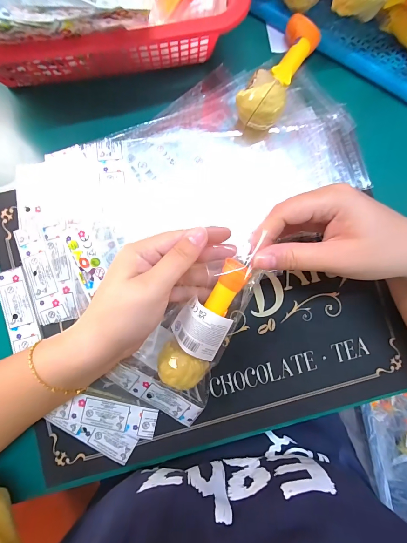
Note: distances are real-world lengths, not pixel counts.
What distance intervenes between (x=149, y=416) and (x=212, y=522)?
0.10 m

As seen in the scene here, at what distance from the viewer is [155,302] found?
19.0 centimetres

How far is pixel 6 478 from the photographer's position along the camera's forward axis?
0.25m

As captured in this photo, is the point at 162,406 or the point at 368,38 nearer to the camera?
the point at 162,406

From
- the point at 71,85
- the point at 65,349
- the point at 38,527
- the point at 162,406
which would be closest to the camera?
the point at 65,349

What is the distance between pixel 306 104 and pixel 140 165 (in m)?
0.19

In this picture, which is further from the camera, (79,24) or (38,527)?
(38,527)

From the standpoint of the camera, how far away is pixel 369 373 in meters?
0.27

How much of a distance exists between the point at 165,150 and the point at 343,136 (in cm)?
19.1

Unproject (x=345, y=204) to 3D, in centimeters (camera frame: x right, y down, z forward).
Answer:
(9.7, -4.5, 17.9)

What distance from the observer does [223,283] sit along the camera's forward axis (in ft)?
0.69

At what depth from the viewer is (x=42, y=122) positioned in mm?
313

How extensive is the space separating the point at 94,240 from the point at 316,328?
240mm

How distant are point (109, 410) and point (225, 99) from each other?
341 millimetres

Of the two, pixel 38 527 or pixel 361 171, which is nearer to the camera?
pixel 361 171

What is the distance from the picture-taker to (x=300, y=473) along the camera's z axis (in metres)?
0.22

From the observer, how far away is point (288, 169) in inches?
10.55

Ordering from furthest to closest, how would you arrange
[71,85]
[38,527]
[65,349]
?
[38,527]
[71,85]
[65,349]

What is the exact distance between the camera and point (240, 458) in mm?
261

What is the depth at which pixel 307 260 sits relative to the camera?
0.19 m

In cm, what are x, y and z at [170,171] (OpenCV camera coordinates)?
(-3.4, -10.2, 26.9)

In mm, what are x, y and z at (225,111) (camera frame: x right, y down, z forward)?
(24, -171, 281)

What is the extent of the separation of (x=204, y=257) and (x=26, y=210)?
0.638 ft
